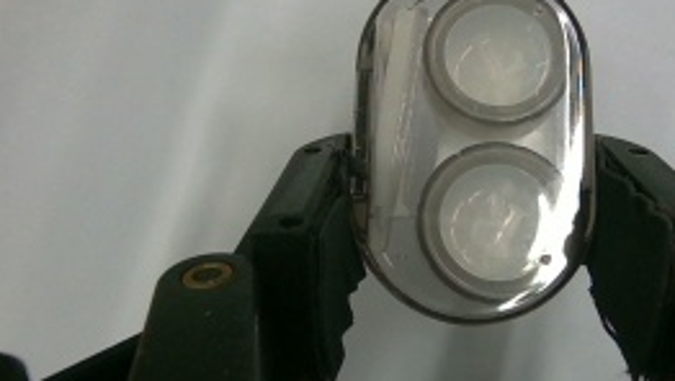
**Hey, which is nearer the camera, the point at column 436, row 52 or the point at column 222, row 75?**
The point at column 436, row 52

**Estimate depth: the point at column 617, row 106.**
14.4 cm

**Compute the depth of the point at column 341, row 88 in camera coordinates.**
16.5 cm

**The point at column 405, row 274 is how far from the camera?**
9.1 cm

